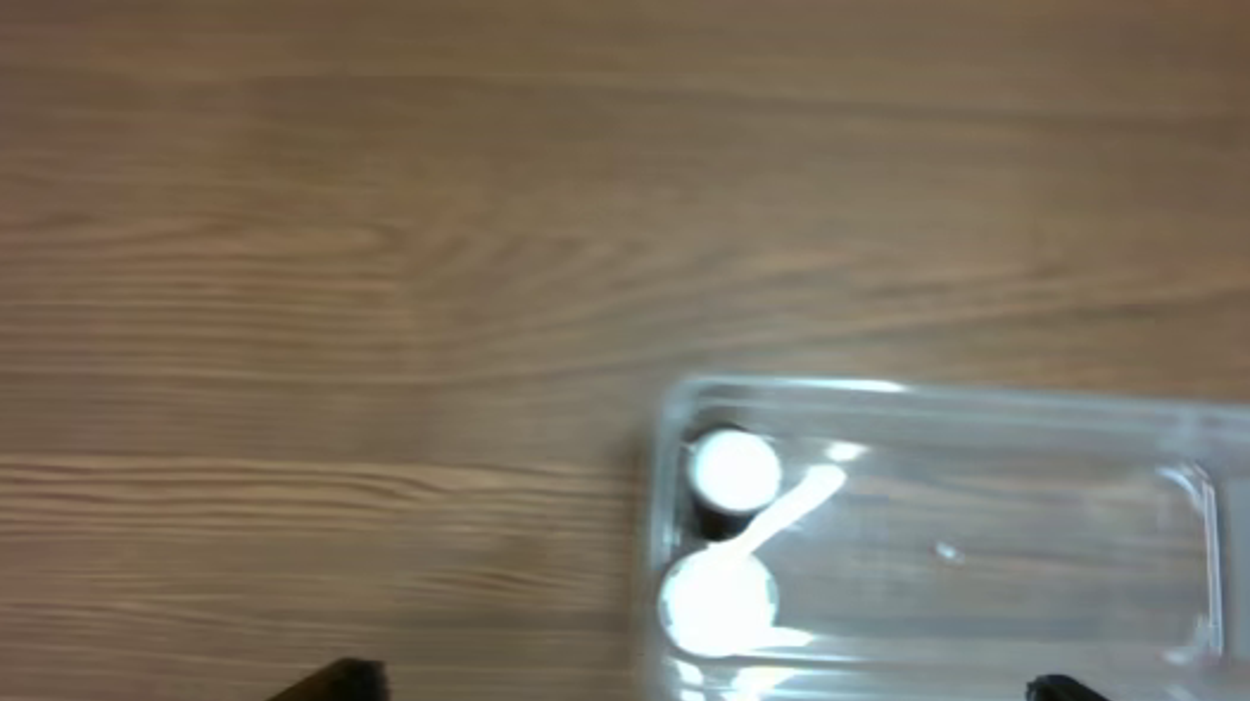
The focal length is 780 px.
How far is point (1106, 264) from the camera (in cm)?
43.5
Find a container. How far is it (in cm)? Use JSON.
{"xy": [1156, 547], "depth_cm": 41.3}
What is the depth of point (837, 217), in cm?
42.4
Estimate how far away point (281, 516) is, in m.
0.374
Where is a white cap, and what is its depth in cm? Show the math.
Pixel: (733, 459)
Edge pixels: (690, 470), (780, 470)
Size in the image = 780 - 690 = 90 px
Physical size ≈ 3.3 cm
Depth = focal length * physical size / size in the image = 780 * 3.3 / 90 = 28.6 cm
